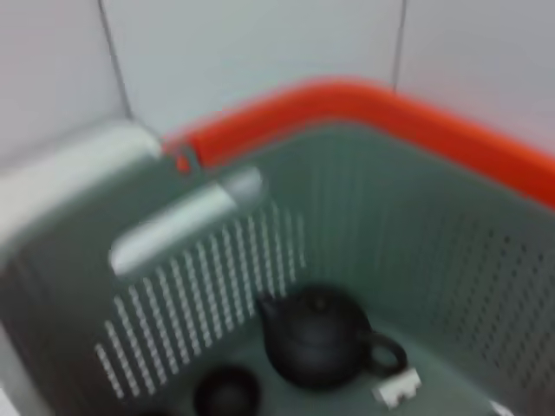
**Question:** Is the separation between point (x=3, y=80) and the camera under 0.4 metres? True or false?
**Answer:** false

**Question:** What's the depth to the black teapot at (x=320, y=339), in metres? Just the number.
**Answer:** 0.375

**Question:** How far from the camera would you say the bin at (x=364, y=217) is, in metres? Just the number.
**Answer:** 0.385

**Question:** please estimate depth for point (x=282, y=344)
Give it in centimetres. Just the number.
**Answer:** 38.2

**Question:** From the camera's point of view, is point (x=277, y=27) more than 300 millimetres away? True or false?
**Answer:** true

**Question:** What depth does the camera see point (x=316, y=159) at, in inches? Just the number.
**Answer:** 14.3

